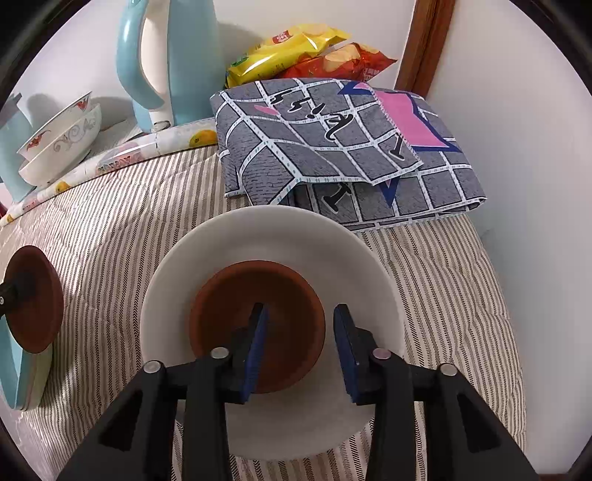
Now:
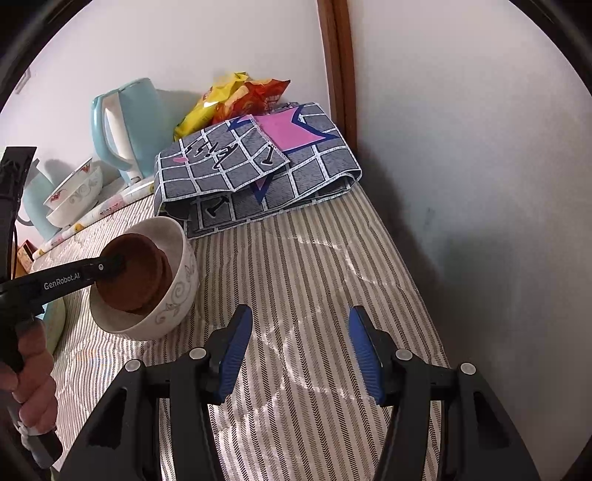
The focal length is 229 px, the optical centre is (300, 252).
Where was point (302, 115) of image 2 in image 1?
[421, 109]
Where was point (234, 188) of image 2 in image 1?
[371, 179]
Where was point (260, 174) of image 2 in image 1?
[398, 170]
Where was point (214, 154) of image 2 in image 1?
[320, 118]
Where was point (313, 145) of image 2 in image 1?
[440, 151]
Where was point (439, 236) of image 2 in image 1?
[493, 259]
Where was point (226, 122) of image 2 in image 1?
[337, 82]
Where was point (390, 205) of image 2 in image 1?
hidden
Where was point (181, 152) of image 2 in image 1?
[263, 99]
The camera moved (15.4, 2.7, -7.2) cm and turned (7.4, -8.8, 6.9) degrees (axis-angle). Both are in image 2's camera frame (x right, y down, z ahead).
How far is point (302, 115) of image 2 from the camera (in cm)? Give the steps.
Match in image 1: (421, 109)
Lens distortion: too large to triangulate
Depth by eye ≈ 27.8 cm
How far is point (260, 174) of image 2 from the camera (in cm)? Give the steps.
Match in image 1: (398, 170)
Lens distortion: too large to triangulate
Depth by eye ≈ 24.9 cm
